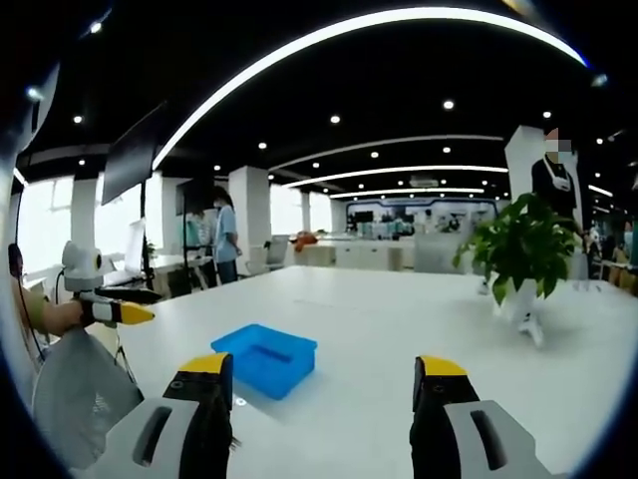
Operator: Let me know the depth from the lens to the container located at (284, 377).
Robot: 0.26 metres
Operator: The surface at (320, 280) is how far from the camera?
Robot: 0.99 metres
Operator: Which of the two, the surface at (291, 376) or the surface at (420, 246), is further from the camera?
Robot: The surface at (420, 246)
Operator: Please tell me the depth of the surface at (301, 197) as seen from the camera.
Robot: 5.11 metres
